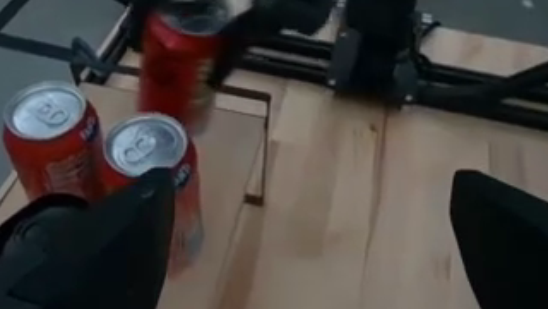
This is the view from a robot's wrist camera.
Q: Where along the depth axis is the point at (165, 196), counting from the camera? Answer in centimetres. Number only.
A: 10.0
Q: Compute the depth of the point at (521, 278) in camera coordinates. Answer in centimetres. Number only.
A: 8.6
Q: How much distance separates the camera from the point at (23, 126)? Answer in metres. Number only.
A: 0.363
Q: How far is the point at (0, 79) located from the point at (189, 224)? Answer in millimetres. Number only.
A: 1800
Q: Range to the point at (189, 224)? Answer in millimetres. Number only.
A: 403
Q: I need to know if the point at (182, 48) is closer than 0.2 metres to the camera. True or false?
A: False
